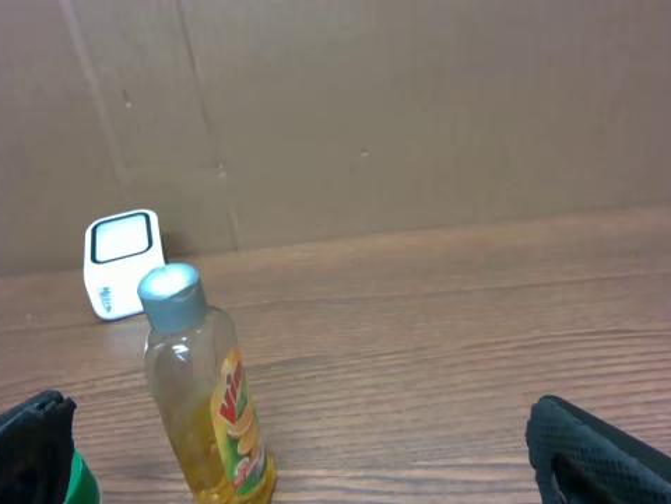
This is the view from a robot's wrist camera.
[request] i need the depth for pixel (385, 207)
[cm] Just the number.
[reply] 62.8
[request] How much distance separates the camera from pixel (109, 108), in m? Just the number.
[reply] 0.576
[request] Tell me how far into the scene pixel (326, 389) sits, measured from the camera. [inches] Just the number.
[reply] 14.7
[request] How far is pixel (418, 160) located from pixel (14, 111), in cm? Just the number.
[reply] 54.2
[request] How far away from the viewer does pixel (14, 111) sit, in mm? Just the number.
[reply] 580
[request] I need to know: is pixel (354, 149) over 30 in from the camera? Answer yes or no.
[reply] No.
